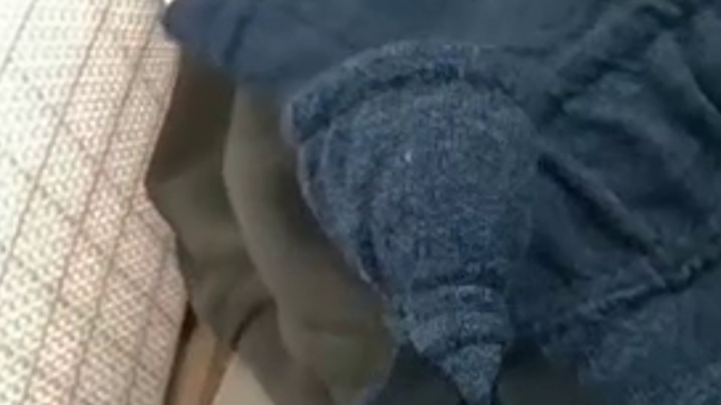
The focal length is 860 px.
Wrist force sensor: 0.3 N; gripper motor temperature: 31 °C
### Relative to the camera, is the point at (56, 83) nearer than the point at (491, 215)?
No

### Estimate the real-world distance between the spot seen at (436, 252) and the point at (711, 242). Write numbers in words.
Five centimetres

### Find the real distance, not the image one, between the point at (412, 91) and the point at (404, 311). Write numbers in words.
Three centimetres

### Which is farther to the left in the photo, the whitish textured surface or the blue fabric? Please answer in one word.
Surface

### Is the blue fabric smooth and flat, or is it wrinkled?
The blue fabric is wrinkled.

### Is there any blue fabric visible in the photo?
Yes, blue fabric is visible.

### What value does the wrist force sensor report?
0.3 N

